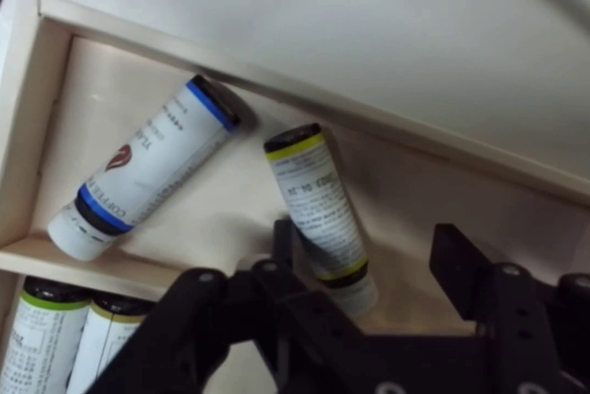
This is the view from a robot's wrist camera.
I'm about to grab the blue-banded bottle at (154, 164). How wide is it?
About 0.024 m.

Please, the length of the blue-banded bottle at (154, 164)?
Looks like 0.079 m.

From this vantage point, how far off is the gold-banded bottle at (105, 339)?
Roughly 0.150 m from the viewpoint.

